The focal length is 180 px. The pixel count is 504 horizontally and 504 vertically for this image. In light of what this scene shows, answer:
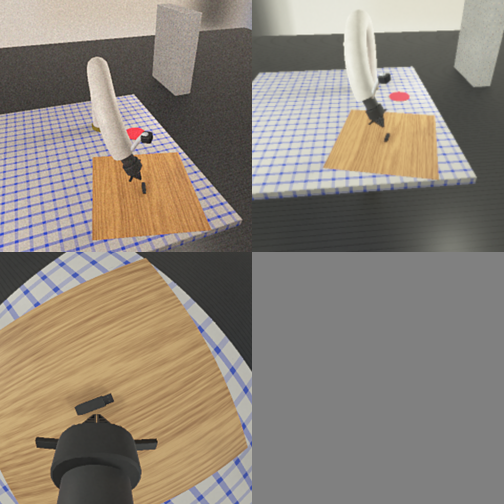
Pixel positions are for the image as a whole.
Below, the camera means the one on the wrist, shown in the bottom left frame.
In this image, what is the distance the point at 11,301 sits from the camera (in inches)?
9.51

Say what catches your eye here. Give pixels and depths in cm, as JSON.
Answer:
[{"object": "plug", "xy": [93, 404], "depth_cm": 22.0}]

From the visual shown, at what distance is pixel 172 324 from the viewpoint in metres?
0.247

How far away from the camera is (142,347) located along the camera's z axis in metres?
0.241

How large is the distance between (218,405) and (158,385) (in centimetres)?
10.0

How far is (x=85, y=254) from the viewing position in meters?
0.257

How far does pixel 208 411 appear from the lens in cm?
23.6

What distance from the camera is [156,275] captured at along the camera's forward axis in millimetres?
256

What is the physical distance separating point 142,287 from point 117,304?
5.0cm

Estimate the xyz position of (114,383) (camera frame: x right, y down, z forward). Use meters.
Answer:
(-0.015, 0.007, 0.234)

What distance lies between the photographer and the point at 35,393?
227 millimetres

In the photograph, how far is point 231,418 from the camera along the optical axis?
23.7cm

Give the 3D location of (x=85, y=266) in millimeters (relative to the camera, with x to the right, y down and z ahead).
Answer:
(-61, -189, 254)
